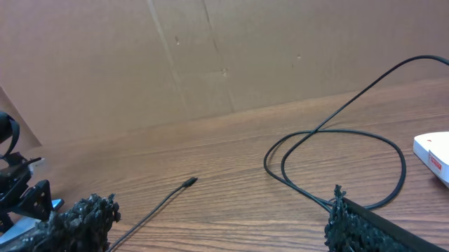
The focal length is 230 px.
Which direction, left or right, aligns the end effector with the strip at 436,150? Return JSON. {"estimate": "right"}
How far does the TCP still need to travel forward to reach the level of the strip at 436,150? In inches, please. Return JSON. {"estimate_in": 6.8}
